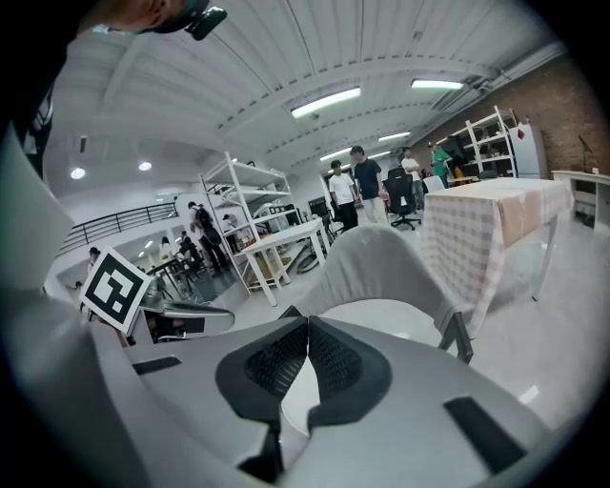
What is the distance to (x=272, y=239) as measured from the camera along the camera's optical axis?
1550 millimetres

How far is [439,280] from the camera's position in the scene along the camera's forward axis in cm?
30.4

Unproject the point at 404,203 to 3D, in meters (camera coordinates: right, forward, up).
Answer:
(1.820, 2.381, 0.802)

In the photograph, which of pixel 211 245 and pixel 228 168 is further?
pixel 211 245

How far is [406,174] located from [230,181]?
313.9 centimetres

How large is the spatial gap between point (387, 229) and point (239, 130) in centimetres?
347.9

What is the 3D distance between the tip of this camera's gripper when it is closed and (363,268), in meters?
0.46

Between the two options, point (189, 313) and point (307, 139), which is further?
point (307, 139)

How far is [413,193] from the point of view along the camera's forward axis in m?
2.27

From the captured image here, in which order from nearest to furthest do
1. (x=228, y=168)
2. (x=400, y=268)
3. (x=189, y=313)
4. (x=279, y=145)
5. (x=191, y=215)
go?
(x=189, y=313)
(x=400, y=268)
(x=228, y=168)
(x=191, y=215)
(x=279, y=145)

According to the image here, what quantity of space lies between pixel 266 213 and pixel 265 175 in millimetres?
892

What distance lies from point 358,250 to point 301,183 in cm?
592.9

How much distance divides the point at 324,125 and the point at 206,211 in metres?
3.71

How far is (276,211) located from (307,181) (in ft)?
11.64

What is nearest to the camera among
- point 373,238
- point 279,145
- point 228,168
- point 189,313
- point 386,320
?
point 189,313

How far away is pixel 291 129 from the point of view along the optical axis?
9.913 feet

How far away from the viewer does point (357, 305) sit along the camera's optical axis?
126.1 centimetres

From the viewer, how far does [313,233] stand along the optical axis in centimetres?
128.8

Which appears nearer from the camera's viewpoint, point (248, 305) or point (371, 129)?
point (248, 305)

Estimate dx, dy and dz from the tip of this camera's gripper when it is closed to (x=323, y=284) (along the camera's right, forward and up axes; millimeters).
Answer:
(68, 449, -99)

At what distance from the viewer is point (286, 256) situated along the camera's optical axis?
259.2 centimetres

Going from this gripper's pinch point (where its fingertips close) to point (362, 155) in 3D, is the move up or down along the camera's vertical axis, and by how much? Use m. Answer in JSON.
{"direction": "up", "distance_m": 1.593}

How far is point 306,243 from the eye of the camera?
12.511ft

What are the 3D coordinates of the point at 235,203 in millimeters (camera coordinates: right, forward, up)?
(-975, 1796, 574)

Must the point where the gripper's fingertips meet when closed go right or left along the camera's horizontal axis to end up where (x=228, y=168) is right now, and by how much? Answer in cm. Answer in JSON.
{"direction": "left", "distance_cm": 113.9}

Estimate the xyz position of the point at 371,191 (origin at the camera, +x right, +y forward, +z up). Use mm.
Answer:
(1099, 2316, 956)

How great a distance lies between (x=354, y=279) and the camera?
0.54 meters
